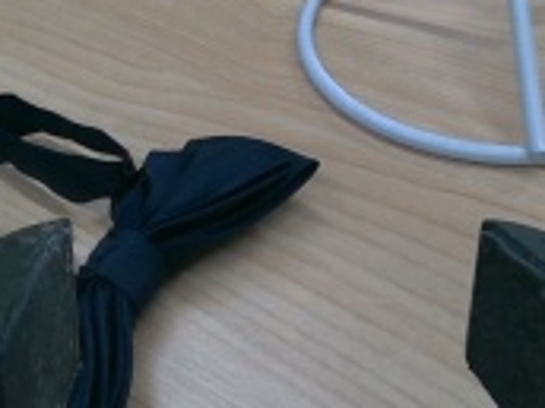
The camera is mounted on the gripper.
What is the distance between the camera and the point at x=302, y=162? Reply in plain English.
Maybe 18.6 cm.
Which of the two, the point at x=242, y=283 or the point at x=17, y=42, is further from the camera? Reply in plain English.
The point at x=17, y=42 is deeper.
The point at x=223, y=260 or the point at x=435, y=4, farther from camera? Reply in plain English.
The point at x=435, y=4 is deeper.
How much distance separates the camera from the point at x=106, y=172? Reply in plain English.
About 18.7 cm.
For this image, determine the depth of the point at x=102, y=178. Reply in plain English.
18.9 cm.
